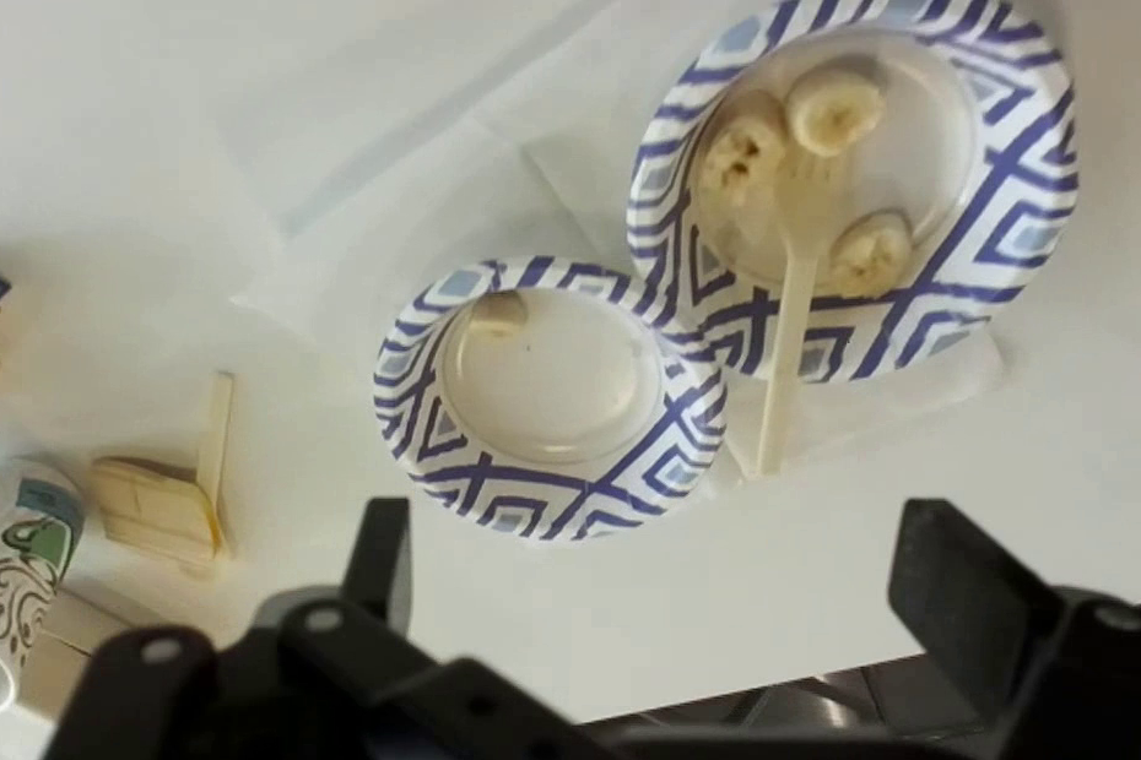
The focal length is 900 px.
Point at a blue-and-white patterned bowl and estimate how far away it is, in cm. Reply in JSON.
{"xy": [541, 500], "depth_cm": 43.3}
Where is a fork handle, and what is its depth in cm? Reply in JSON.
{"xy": [802, 265], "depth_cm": 34.0}
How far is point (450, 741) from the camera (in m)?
0.087
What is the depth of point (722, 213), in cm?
35.0
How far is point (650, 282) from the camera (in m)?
0.340
